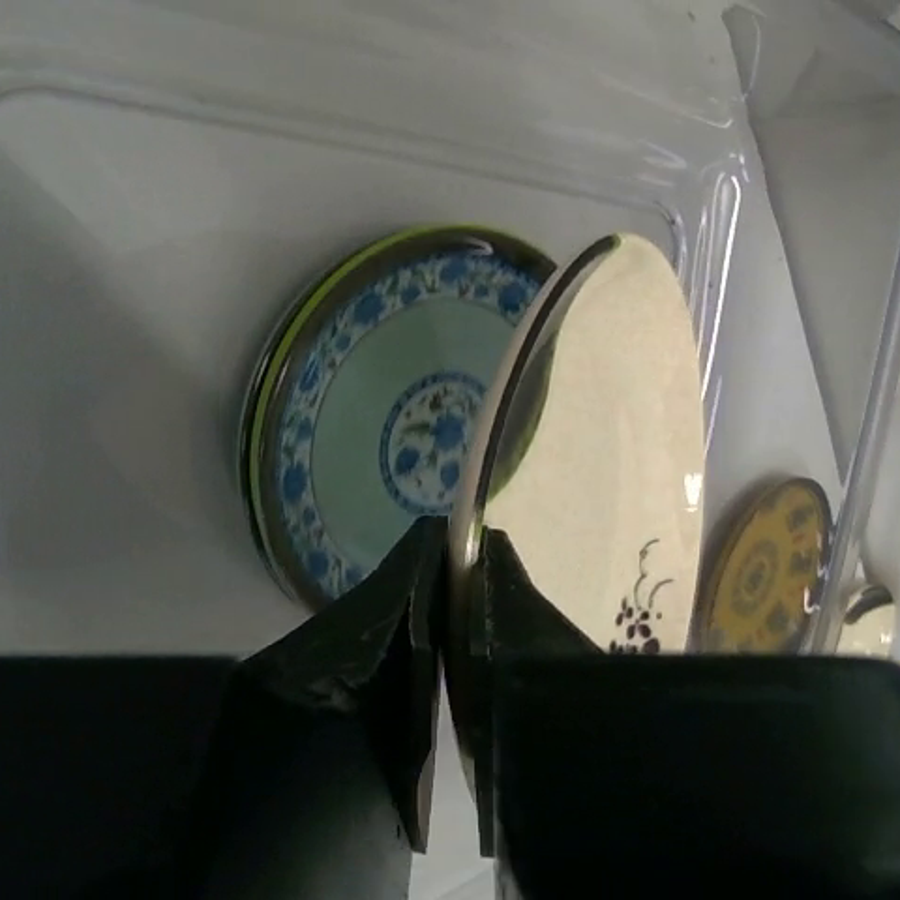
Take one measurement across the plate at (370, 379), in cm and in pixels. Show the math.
True span: about 12.8 cm
Edges: (287, 590), (444, 227)
Apparent span = sqrt((444 - 287)^2 + (590 - 227)^2) = 395 px
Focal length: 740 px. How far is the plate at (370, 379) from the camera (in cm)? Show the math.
Distance = focal length * true span / apparent span = 740 * 12.8 / 395 = 24.0 cm
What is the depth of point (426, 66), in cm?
25.0
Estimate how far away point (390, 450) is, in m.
0.251
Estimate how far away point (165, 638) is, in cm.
24.0
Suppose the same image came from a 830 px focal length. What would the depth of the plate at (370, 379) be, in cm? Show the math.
Distance = focal length * true span / apparent span = 830 * 12.8 / 395 = 26.9 cm
